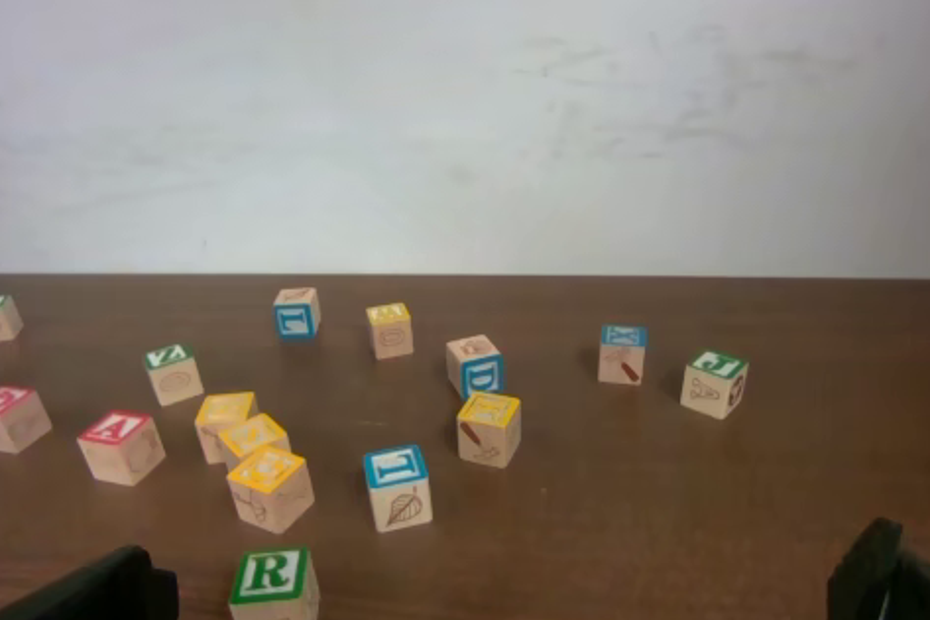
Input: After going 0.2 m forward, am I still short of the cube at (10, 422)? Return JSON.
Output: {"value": true}
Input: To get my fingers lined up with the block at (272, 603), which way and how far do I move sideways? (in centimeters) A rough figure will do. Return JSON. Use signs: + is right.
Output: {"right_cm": -8}
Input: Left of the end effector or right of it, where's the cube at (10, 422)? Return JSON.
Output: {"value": "left"}
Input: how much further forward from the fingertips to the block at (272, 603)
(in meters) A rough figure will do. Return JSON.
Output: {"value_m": 0.13}
